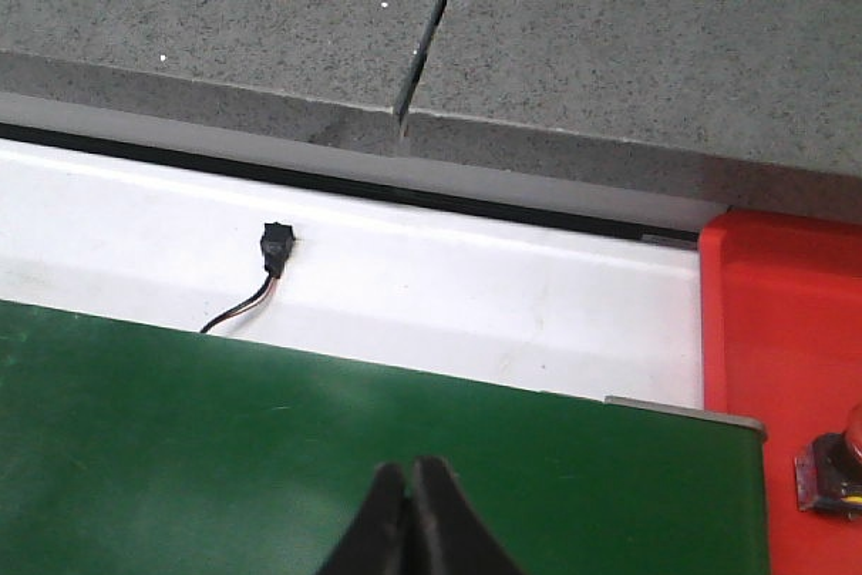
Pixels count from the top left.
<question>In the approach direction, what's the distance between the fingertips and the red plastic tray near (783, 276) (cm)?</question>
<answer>approx. 36 centimeters</answer>
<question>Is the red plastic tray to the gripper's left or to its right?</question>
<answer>right</answer>
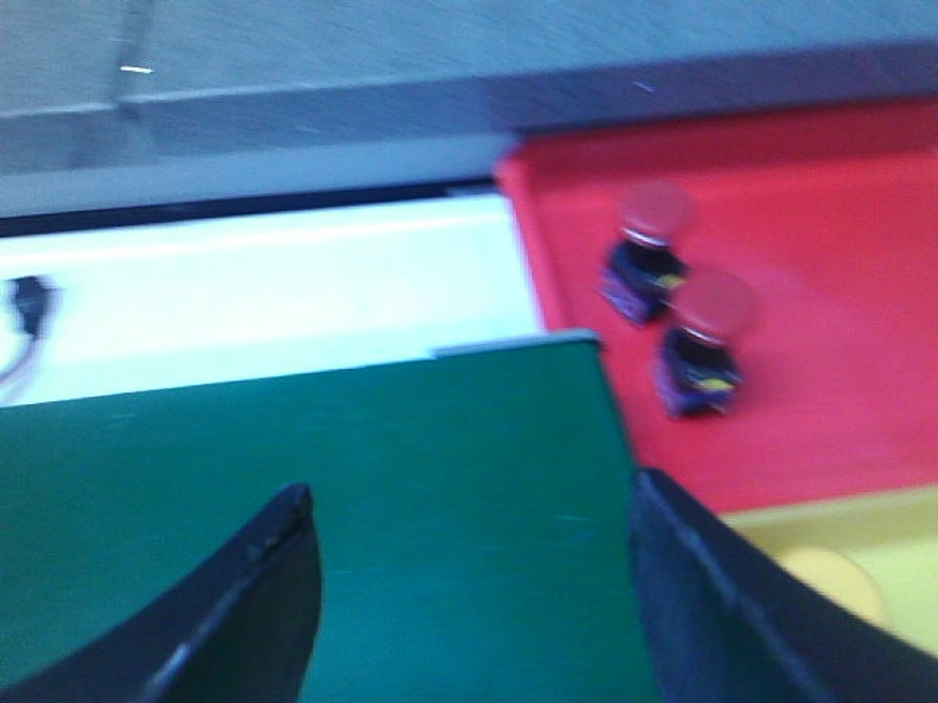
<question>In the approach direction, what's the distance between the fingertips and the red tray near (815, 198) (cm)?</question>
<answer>approx. 38 centimeters</answer>
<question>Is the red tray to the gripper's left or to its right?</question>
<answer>right</answer>
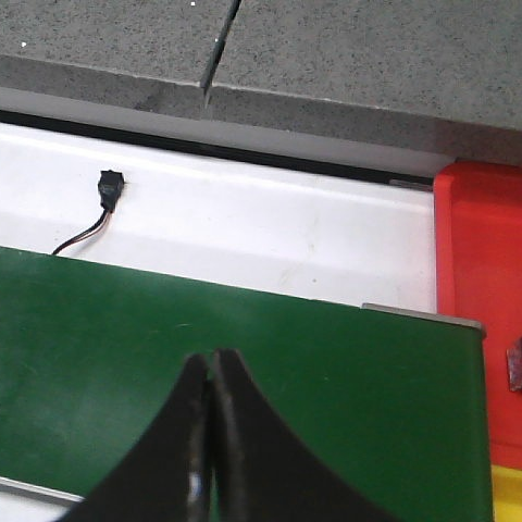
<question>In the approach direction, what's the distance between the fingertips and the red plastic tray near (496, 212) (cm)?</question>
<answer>approx. 36 centimeters</answer>
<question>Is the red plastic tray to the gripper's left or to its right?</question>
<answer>right</answer>
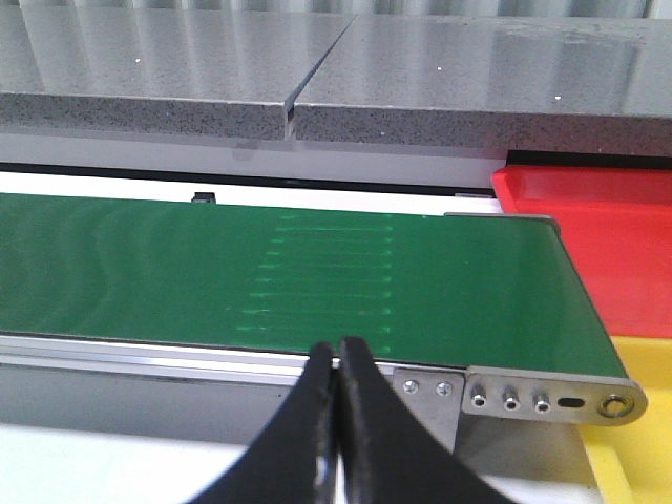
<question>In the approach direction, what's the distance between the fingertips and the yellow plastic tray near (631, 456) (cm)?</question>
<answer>approx. 13 centimeters</answer>
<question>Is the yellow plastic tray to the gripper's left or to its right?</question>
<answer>right</answer>
